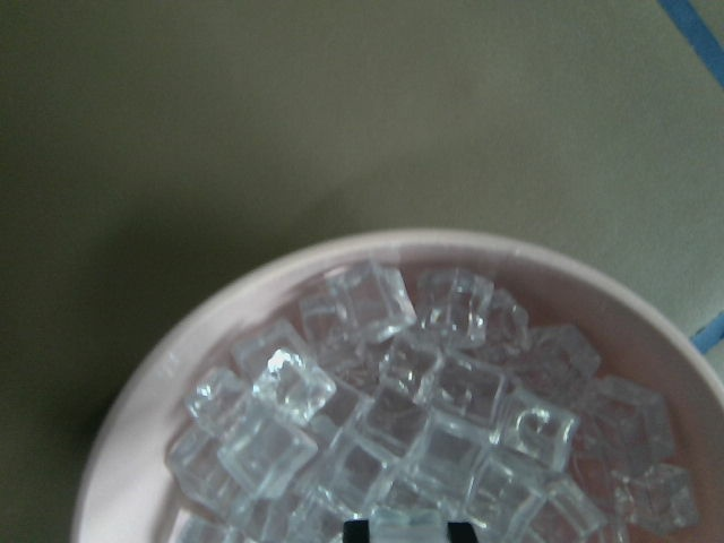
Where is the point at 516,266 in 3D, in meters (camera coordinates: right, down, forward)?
(0.046, -0.001, 0.157)

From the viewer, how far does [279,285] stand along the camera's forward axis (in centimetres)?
16.2

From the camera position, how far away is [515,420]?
0.598 feet

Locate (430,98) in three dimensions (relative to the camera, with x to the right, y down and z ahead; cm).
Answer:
(2.9, -7.5, 22.9)

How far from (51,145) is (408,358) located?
0.184 meters

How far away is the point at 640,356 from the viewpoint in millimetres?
165

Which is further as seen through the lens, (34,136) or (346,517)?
(34,136)

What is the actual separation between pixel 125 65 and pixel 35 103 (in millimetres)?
44

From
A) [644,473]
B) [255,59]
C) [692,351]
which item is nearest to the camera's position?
[692,351]

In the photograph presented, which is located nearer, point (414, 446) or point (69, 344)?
point (414, 446)

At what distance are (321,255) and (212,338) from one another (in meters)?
0.060

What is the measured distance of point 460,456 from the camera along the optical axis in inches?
7.20

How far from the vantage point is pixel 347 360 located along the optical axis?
0.185 meters

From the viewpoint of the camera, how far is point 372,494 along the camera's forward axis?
0.185 m

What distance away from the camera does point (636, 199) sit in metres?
0.233

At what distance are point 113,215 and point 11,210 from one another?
4.6 centimetres

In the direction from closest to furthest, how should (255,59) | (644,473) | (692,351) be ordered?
1. (692,351)
2. (644,473)
3. (255,59)

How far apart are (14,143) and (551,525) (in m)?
0.271

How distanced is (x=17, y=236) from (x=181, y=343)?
5.79 inches

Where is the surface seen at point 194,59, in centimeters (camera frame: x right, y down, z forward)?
(-7.4, -9.2, 22.8)

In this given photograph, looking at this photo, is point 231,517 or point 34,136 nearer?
point 231,517

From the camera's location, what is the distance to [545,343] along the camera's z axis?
0.621 ft

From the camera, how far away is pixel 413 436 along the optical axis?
18.4cm
